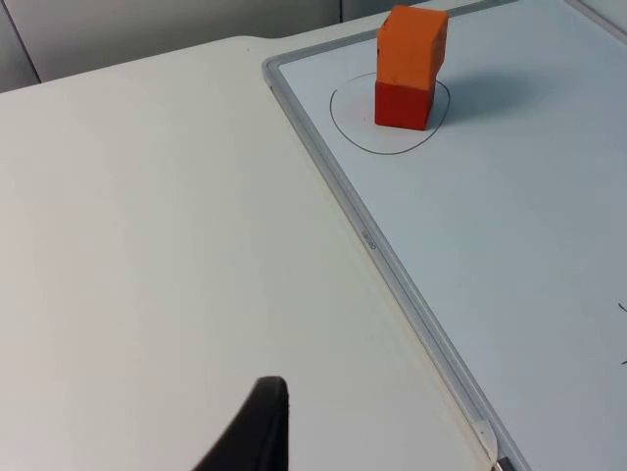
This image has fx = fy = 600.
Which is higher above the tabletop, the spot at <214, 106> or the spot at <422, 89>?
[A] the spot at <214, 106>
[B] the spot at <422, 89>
B
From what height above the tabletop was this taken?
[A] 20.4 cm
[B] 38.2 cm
B
